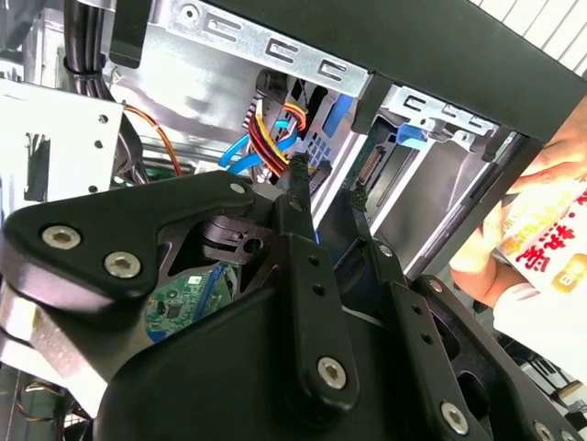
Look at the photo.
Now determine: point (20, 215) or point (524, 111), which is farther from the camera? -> Point (524, 111).
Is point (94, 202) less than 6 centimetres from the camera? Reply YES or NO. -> NO.
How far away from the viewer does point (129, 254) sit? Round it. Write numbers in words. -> Seven centimetres.
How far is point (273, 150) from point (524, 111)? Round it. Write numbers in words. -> Thirteen centimetres.
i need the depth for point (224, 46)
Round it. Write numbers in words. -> Twelve centimetres.
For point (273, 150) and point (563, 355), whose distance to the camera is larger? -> Point (563, 355).
